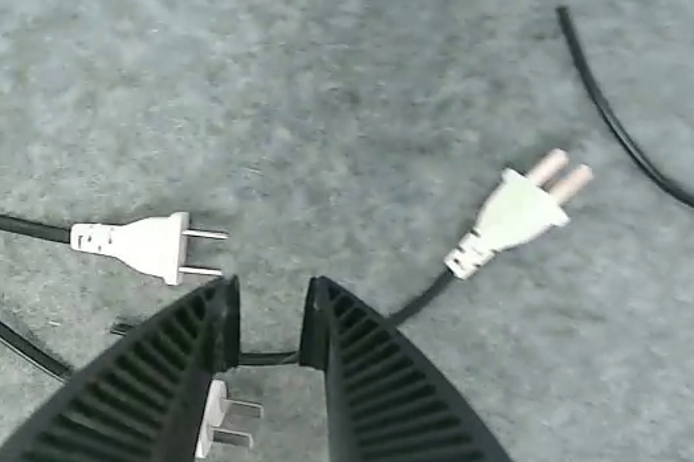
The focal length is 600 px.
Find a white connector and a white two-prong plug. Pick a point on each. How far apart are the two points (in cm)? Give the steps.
White connector: at (519, 211), depth ~ 19.2 cm
White two-prong plug: at (219, 405), depth ~ 21.1 cm
Offset in the image plane ~ 11.9 cm
Depth offset = 21.1 - 19.2 = 1.9 cm
Total distance = sqrt(offset in the image plane**2 + depth offset**2) = sqrt(11.9**2 + 1.9**2) = 12.1 cm
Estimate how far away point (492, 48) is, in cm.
20.4
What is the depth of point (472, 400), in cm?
21.4
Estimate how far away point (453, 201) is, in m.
0.21
